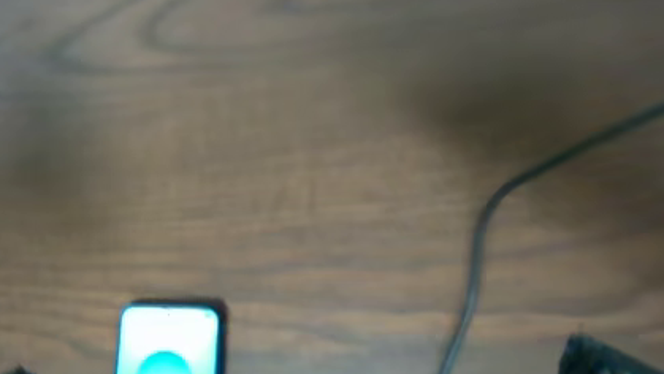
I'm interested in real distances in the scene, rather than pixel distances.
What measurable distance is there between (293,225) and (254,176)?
4.5 cm

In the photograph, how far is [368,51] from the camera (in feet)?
1.158

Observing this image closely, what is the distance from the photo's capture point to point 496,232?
304 mm

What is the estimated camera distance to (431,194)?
1.041 feet

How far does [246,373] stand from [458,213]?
16.1 cm

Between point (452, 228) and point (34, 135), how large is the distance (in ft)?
1.081

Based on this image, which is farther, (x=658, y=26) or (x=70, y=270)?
(x=70, y=270)

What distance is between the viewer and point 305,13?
0.371 m

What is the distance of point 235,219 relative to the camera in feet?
1.113

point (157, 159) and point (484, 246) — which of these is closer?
point (484, 246)

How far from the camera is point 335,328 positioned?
0.307 meters

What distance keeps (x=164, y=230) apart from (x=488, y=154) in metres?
0.217

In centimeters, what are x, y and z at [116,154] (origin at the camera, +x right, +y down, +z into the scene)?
(-16.2, -2.5, 37.3)

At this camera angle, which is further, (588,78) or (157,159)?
(157,159)

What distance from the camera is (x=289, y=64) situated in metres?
0.363

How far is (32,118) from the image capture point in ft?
1.315

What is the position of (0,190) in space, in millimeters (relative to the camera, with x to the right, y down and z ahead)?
(-267, 3, 388)

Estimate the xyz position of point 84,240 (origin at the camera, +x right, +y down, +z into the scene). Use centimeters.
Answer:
(-18.1, 3.9, 35.9)

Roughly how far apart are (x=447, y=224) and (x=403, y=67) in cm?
10.7

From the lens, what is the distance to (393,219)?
318mm

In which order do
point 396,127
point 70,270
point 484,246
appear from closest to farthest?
point 484,246
point 396,127
point 70,270

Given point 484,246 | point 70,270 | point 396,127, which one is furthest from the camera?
point 70,270

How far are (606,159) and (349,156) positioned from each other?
145 mm
